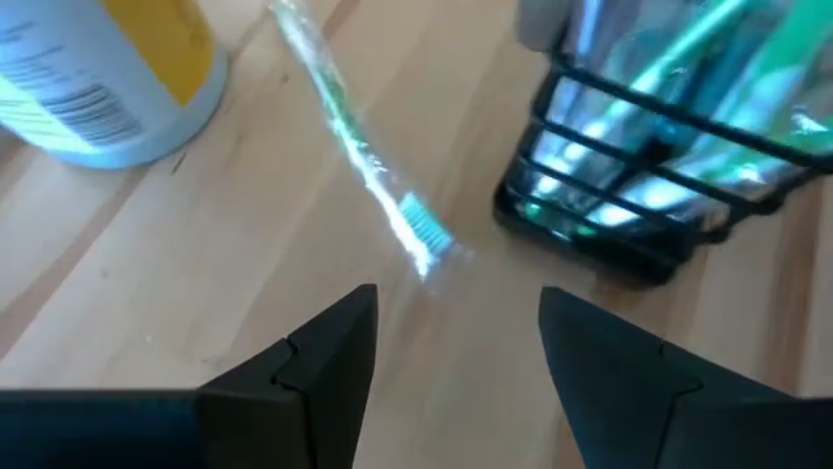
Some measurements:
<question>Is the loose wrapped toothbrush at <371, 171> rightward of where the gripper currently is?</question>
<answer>Nope.</answer>
